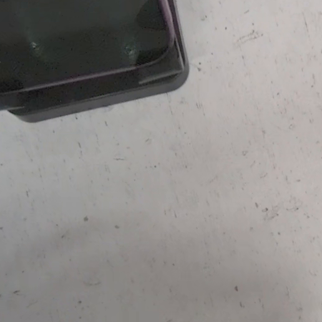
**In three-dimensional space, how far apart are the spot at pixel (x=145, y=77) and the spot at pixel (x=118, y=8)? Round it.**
~2 cm

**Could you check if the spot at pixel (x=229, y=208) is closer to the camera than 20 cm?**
Yes

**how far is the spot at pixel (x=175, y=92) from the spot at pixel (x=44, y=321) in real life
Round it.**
~10 cm

